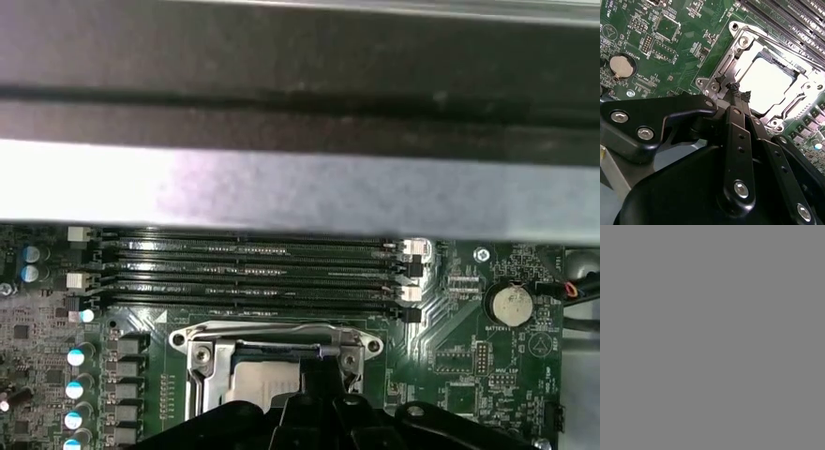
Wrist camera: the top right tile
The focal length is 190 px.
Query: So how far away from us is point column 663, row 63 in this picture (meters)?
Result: 0.17
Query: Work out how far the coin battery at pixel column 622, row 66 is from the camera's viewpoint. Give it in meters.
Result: 0.16
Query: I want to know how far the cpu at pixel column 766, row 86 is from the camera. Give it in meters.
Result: 0.16
